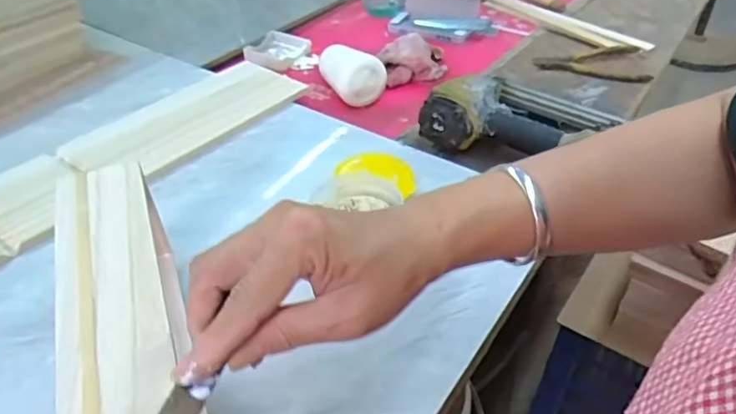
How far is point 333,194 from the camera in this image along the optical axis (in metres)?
0.499

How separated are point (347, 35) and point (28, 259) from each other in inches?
23.56

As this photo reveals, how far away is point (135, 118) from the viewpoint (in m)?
0.675

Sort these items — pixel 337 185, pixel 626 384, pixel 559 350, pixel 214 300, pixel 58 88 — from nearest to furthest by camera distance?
pixel 214 300
pixel 337 185
pixel 58 88
pixel 626 384
pixel 559 350

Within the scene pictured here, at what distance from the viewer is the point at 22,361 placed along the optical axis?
41.6 cm

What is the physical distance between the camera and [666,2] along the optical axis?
1029mm

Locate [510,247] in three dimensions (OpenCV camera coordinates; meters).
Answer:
(0.081, 0.023, 0.326)

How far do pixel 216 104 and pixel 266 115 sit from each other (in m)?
0.060

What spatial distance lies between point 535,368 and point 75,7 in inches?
40.27

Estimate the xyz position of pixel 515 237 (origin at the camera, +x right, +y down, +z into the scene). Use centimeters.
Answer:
(8.3, 1.7, 32.4)

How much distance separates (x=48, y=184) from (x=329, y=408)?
1.195 ft

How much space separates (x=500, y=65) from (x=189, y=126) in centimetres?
44.5

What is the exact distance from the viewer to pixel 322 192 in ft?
1.629

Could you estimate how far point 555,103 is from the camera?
696 millimetres

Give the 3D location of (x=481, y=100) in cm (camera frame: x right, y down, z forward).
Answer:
(12.3, -11.5, 62.2)

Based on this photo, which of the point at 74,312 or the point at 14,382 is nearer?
the point at 74,312

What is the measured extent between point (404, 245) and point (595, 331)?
22.82 inches

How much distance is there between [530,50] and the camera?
860 millimetres

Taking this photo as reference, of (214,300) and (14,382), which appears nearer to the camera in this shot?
(214,300)

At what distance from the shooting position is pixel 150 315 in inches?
12.45

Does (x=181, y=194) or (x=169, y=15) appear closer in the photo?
(x=181, y=194)

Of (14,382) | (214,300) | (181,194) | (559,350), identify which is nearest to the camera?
(214,300)

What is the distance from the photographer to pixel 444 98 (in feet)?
2.011
